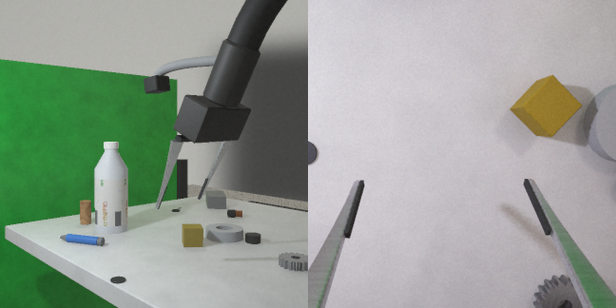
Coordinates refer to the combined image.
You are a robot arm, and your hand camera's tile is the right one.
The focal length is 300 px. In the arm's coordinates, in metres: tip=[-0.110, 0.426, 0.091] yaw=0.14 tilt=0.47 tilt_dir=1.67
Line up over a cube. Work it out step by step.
Cube: at (546, 107)
Going straight down, the gripper lands at: (436, 161)
Gap right in the image: about 0.083 m
Gap up in the image: about 0.046 m
Image right, in the arm's axes = (cos(yaw), sin(yaw)) = (cos(0.14), sin(0.14)) = (0.990, 0.140)
Image up, in the arm's axes = (-sin(yaw), cos(yaw)) = (-0.140, 0.990)
Move = gap right * image right + gap up * image up = 0.083 * (0.990, 0.140) + 0.046 * (-0.140, 0.990) = (0.076, 0.057) m
New position = tip + move = (-0.110, 0.426) + (0.076, 0.057) = (-0.034, 0.483) m
Length of the move = sqrt(0.076^2 + 0.057^2) = 0.095 m
Lined up before moving (within 0.02 m)? 0.095 >= 0.02, so no
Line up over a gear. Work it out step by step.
Gear: at (557, 293)
Going straight down, the gripper lands at: (436, 161)
Gap right in the image: about 0.108 m
Gap up in the image: about -0.119 m
Image right, in the arm's axes = (cos(yaw), sin(yaw)) = (cos(0.14), sin(0.14)) = (0.990, 0.140)
Image up, in the arm's axes = (-sin(yaw), cos(yaw)) = (-0.140, 0.990)
Move = gap right * image right + gap up * image up = 0.108 * (0.990, 0.140) + (-0.119) * (-0.140, 0.990) = (0.124, -0.103) m
New position = tip + move = (-0.110, 0.426) + (0.124, -0.103) = (0.014, 0.323) m
Length of the move = sqrt(0.124^2 + (-0.103)^2) = 0.161 m
Lined up before moving (within 0.02 m)? 0.161 >= 0.02, so no
